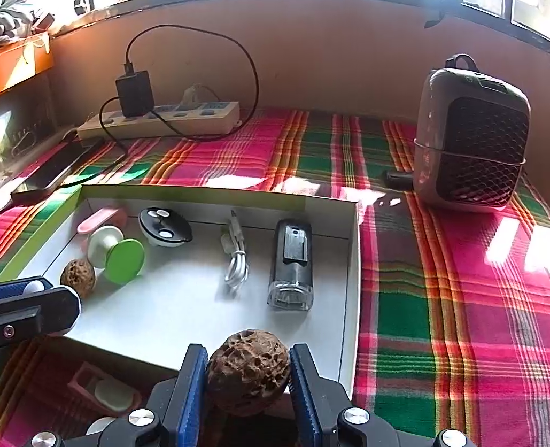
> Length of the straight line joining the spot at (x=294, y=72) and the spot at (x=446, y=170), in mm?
311 mm.
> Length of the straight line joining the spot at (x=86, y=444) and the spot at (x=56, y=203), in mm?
331 mm.
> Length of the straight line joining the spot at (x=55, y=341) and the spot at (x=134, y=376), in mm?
55 mm.
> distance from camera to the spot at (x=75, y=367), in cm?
16.0 cm.
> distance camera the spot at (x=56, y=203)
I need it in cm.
31.2 cm.
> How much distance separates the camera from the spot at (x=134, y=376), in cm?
14.2 cm.
